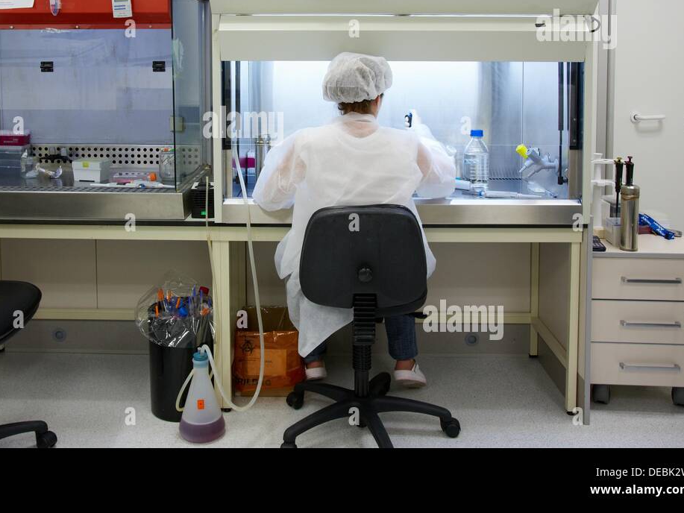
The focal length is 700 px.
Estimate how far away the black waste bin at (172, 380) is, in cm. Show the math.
Edges: (172, 347), (165, 421)
True size ≈ 25.3 cm
Apparent size = √((172 - 165)² + (421 - 347)²) = 74 px
Depth = focal length · true size / apparent size = 700 · 25.3 / 74 = 239.3 cm
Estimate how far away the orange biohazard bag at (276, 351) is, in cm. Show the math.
Edges: (268, 306), (268, 395)
True size ≈ 32.4 cm
Apparent size = 395 - 306 = 89 px
Depth = focal length · true size / apparent size = 700 · 32.4 / 89 = 254.8 cm
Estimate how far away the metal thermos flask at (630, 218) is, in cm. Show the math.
Edges: (630, 184), (628, 251)
True size ≈ 22.7 cm
Apparent size = √((630 - 628)² + (251 - 184)²) = 67 px
Depth = focal length · true size / apparent size = 700 · 22.7 / 67 = 237.2 cm
